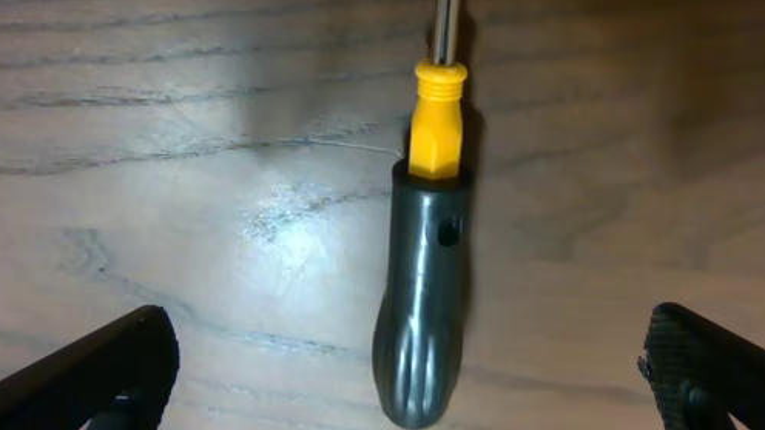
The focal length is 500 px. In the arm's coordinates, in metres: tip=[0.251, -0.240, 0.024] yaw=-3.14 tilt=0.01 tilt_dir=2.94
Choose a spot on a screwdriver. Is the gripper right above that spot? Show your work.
Screwdriver: at (427, 242)
Spot straight below the gripper: (400, 277)
Offset right in the image ≈ 0.006 m
Offset up in the image ≈ 0.010 m
Image right, in the arm's axes = (cos(yaw), sin(yaw)) = (cos(-3.14), sin(-3.14)) = (-1.000, -0.002)
Image up, in the arm's axes = (-sin(yaw), cos(yaw)) = (0.002, -1.000)
Move = offset right × image right + offset up × image up = 0.006 × (-1.000, -0.002) + 0.010 × (0.002, -1.000) = (-0.006, -0.010) m
Goal = tip + move = (0.251, -0.240) + (-0.006, -0.010) = (0.245, -0.250) m
Distance to move = √((-0.006)² + (-0.010)²) = 0.012 m
Lined up (within 0.02 m)? 0.012 < 0.02, so yes
